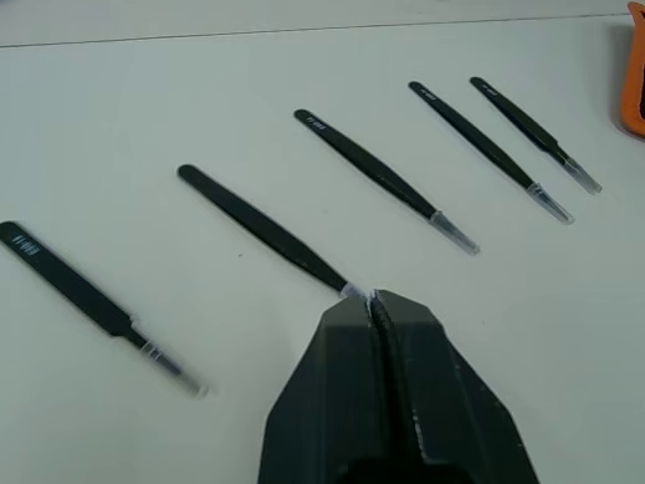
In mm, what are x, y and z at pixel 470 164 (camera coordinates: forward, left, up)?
(247, -74, 39)

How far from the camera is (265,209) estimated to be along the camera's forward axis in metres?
0.211

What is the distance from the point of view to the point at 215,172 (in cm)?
22.5

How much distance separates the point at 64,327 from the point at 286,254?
81 millimetres

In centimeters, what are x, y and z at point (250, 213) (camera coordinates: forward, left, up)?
(19.8, 2.9, 1.1)

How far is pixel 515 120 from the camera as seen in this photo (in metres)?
0.272

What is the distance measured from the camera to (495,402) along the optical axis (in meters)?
0.065

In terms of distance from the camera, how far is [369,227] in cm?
21.0

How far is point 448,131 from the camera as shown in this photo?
0.872 feet

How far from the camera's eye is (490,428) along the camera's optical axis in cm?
6.2

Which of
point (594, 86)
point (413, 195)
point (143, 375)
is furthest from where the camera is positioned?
point (594, 86)

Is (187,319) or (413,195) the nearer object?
(187,319)

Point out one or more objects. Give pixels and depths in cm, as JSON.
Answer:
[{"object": "tweezers", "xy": [261, 225], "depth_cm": 19.4}]

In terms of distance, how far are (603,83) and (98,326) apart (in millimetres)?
325

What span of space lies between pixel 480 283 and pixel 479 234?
2.8 cm

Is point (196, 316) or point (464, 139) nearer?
point (196, 316)

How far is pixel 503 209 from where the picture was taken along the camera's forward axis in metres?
0.224

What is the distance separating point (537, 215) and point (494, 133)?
64mm
